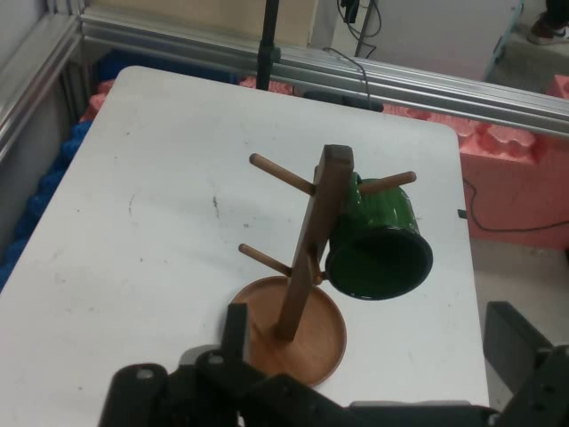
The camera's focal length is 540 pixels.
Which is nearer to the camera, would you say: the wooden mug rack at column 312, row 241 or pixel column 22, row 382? wooden mug rack at column 312, row 241
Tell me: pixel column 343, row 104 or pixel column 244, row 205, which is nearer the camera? pixel column 244, row 205
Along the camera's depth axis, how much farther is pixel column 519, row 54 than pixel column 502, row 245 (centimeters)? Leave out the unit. 56.4
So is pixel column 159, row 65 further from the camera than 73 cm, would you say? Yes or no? yes
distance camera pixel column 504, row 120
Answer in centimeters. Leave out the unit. 117.9
